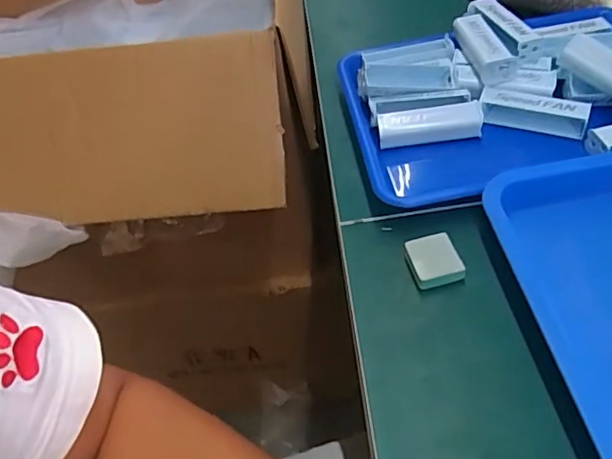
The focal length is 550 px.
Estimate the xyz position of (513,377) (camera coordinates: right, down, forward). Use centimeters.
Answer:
(14.0, 9.9, 37.4)

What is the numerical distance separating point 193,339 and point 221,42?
0.59m

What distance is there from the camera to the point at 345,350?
0.98 m

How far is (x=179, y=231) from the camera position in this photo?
0.57 m

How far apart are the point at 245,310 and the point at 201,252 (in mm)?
120

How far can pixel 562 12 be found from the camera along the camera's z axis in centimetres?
62.7

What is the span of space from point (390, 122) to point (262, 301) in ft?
1.36

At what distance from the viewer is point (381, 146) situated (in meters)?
0.54

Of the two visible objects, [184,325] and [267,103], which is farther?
[184,325]

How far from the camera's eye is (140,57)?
533 millimetres

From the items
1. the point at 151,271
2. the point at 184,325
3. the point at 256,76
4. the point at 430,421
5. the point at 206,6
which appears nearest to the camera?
the point at 430,421

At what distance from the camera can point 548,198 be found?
18.28 inches

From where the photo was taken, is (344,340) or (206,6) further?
(344,340)

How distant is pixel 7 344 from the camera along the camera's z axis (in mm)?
284

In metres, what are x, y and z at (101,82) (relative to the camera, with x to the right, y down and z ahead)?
(-0.206, -0.148, 0.551)

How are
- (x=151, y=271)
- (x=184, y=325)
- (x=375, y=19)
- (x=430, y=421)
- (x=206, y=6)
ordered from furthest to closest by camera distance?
(x=375, y=19)
(x=184, y=325)
(x=151, y=271)
(x=206, y=6)
(x=430, y=421)

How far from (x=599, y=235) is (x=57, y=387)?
434 millimetres

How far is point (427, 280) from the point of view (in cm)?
43.3

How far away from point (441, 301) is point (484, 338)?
1.70 inches

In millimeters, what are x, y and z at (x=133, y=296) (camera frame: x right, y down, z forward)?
(-263, 101, 858)

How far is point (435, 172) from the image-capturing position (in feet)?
1.83

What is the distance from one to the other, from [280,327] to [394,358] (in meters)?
0.54

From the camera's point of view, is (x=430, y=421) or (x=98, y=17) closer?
(x=430, y=421)
